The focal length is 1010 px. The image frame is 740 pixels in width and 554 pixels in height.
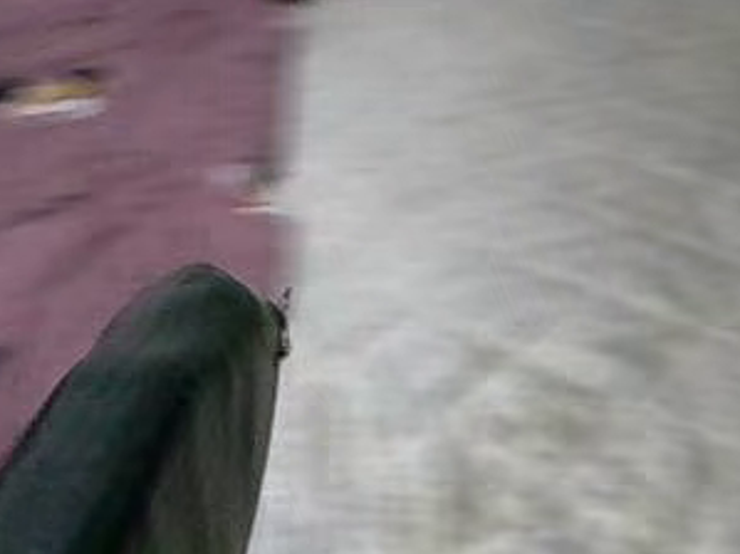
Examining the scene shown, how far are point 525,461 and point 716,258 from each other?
26.7 centimetres

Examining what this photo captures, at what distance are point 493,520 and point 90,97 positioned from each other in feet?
2.386

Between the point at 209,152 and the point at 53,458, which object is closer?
the point at 53,458

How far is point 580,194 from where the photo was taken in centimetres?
89.2

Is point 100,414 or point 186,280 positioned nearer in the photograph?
point 100,414

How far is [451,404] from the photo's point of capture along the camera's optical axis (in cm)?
69.4

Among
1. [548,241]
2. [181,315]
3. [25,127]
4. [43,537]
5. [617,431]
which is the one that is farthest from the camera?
[25,127]

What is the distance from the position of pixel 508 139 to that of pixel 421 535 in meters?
0.494

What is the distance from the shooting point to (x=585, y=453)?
63.8 cm

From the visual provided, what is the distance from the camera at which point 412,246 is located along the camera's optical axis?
0.861 m

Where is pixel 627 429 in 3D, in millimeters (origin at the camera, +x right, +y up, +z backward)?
(169, -100, -649)

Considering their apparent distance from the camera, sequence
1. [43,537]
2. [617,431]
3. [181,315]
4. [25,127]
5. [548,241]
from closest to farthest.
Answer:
[43,537] < [181,315] < [617,431] < [548,241] < [25,127]

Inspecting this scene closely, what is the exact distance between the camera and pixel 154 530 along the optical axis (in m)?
0.069

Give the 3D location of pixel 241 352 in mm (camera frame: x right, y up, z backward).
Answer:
(-11, -7, -90)

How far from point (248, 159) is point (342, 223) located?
128 mm

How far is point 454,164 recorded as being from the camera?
96.2cm

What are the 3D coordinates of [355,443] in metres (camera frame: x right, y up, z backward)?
(-0.009, -0.111, -0.676)

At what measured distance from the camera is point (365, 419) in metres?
0.695

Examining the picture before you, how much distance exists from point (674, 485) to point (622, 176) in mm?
377

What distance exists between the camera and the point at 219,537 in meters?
0.085

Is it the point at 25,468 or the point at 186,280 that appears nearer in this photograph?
the point at 25,468

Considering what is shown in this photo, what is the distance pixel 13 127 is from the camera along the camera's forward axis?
1.080 m

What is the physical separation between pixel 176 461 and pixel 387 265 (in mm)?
770
